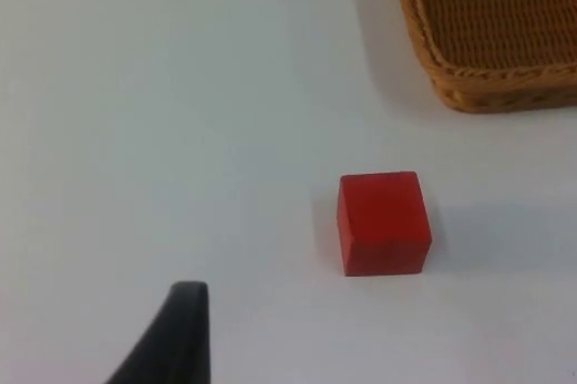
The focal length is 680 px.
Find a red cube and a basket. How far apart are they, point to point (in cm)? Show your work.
Red cube: at (384, 224), depth: about 41.0 cm
Basket: at (454, 78), depth: about 45.9 cm
Offset across the image: about 10.9 cm
Depth offset = 45.9 - 41.0 = 4.9 cm
Total distance = sqrt(offset across the image^2 + depth offset^2) = sqrt(10.9^2 + 4.9^2) = 12.0 cm
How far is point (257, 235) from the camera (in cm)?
46.9
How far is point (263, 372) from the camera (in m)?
0.41
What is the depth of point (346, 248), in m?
0.43
